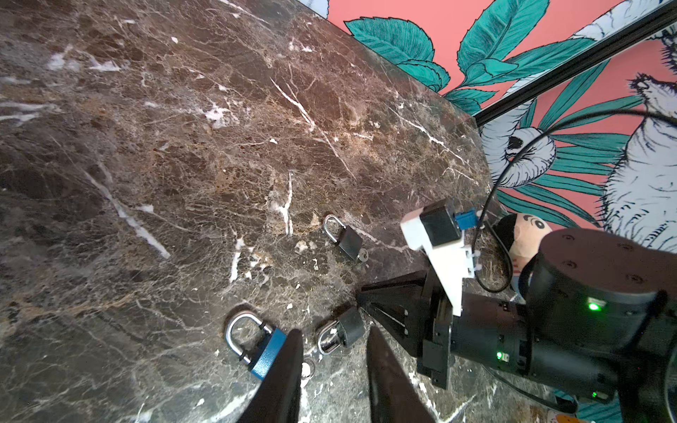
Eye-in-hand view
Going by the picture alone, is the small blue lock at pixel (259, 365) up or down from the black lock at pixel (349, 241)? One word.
down
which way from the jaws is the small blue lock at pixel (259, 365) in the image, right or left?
left
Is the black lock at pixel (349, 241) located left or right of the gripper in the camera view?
right
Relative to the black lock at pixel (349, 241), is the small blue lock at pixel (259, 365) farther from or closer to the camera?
closer
